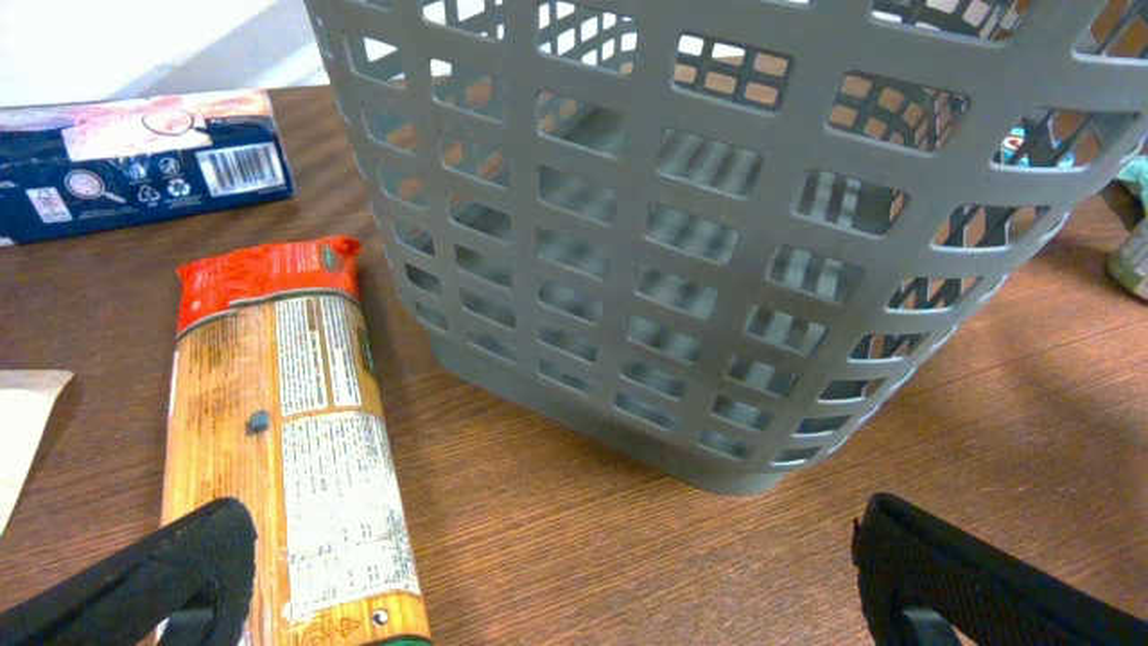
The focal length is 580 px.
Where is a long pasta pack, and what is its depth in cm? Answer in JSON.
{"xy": [287, 469], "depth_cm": 22.3}
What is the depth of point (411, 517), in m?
0.244
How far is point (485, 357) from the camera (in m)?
0.266
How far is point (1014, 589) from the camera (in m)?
0.063
